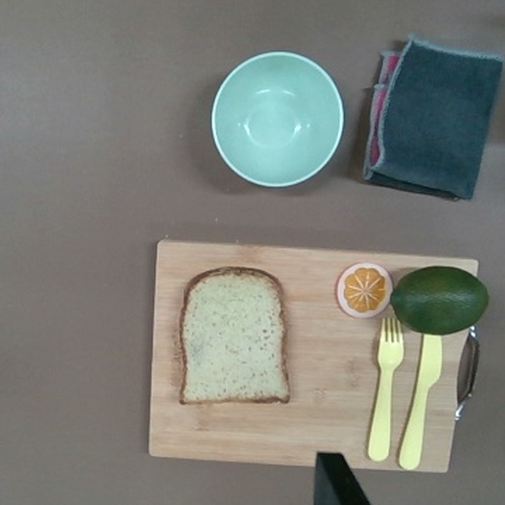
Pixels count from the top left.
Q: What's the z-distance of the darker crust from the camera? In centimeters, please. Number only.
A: 56.0
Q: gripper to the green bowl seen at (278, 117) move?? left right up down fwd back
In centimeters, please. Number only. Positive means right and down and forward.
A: +9.6, -16.3, +38.9
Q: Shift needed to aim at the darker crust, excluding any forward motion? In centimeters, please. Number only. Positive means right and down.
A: +5.8, -1.0
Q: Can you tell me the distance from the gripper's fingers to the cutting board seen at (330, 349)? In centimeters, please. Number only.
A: 43.6
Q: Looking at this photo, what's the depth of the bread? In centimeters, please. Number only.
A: 56.8
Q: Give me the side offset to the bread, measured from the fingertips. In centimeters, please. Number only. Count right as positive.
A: +5.1
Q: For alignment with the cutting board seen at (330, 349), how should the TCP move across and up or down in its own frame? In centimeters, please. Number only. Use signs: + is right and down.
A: +15.6, +7.4
